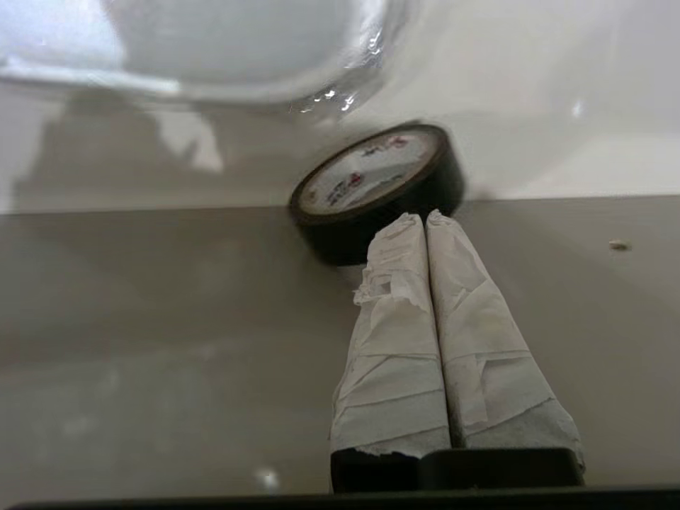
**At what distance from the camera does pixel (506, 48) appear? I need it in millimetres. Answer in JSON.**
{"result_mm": 182}

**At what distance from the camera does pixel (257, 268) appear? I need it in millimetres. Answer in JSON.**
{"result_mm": 186}

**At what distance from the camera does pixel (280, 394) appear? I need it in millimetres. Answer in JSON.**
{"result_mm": 137}

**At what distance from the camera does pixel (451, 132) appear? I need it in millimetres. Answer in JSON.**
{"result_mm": 204}

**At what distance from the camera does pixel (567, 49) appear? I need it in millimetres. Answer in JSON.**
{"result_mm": 181}

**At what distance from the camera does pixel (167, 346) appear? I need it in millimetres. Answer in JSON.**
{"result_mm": 156}

